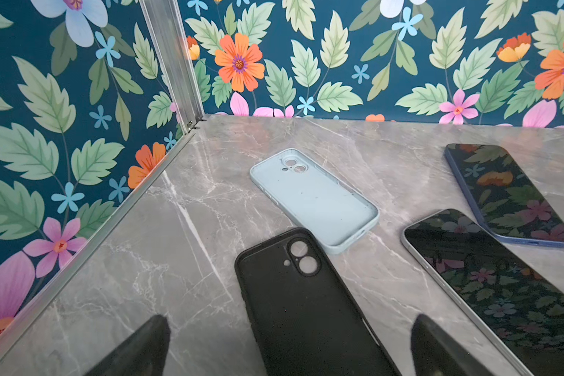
Q: Given the silver-edged phone at x=505, y=300 and the blue-edged phone at x=505, y=193, which one is closer to the end-effector's fingertips?
(A) the silver-edged phone (B) the blue-edged phone
A: A
Q: Is the black case at x=314, y=308 at a smaller or larger distance from the camera than the light blue case at x=314, y=197? Pick closer or farther.
(A) closer (B) farther
A: A
Q: For moving the black case at x=314, y=308 to the blue-edged phone at x=505, y=193, state the direction in the image: up or down.
(A) up (B) down
A: A
Q: Which side is the black case at x=314, y=308 on compared to the blue-edged phone at x=505, y=193 in the image, right or left?
(A) left (B) right
A: A
Q: If the silver-edged phone at x=505, y=300 stays put, which way does the light blue case at x=314, y=197 go to reach it, right or left?
(A) right (B) left
A: A
